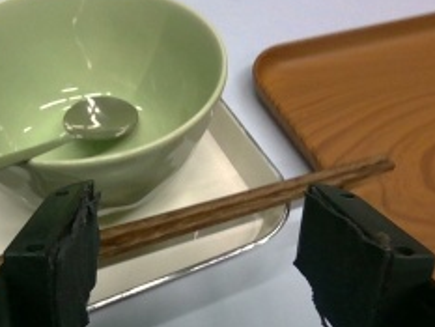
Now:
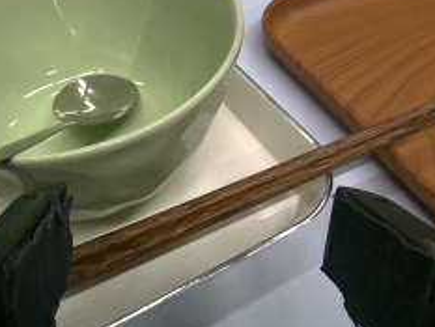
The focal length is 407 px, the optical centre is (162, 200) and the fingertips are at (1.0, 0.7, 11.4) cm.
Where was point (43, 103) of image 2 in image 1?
[55, 115]
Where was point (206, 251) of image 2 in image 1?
[175, 256]
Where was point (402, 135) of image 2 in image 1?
[353, 179]
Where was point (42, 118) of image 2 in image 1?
[52, 128]
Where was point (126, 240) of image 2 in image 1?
[112, 237]
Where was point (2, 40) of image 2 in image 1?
[27, 57]
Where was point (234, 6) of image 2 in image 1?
[221, 56]
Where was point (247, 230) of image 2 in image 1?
[213, 242]
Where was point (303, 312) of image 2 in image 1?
[251, 317]
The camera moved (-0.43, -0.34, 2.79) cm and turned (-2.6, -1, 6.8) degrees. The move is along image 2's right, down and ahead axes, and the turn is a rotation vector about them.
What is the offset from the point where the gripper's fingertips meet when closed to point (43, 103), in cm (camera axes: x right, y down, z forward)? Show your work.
In image 1: (55, 115)
Lens distortion: small
Corrected for the turn = (55, 115) rotated by (2.6, 1, -6.8) degrees = (51, 109)
Shift in x = 51 − 43 = 8 px, too small to triangulate
Depth by eye ≈ 18.8 cm
Right of the camera = (x − centre x) × depth / focal length = (43 − 162) × 18.8 / 407 = -5.5 cm
Down from the camera = (y − centre y) × depth / focal length = (103 − 200) × 18.8 / 407 = -4.5 cm
Offset = (right, down, depth) − fingertips = (-5.5, -4.5, 18.8) − (1.0, 0.7, 11.4) = (-6.5, -5.2, 7.4) cm
Is that point where the fingertips would close? no
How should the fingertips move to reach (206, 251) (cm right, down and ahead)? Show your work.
In image 1: (175, 256)
Lens distortion: small, but the point shifts too little to triangulate reliably
Depth by eye ≈ 15.4 cm
Right of the camera = (x − centre x) × depth / focal length = (206 − 162) × 15.4 / 407 = 1.7 cm
Down from the camera = (y − centre y) × depth / focal length = (251 − 200) × 15.4 / 407 = 1.9 cm
Offset = (right, down, depth) − fingertips = (1.7, 1.9, 15.4) − (1.0, 0.7, 11.4) = (0.7, 1.2, 4.0) cm
Is that point where the fingertips would close? no
